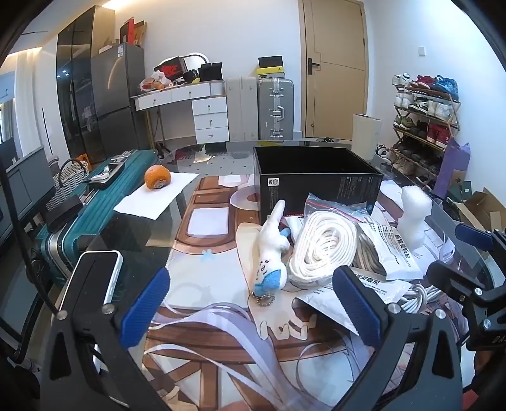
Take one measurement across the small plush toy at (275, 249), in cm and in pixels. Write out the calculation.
Physical span ~ 2.9 cm
Opposite edges: (258, 248), (287, 250)
Span in the image = sqrt((287 - 258)**2 + (250 - 248)**2) = 29 px
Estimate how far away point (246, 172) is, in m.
0.41
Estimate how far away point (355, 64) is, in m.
1.69
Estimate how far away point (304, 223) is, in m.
0.20
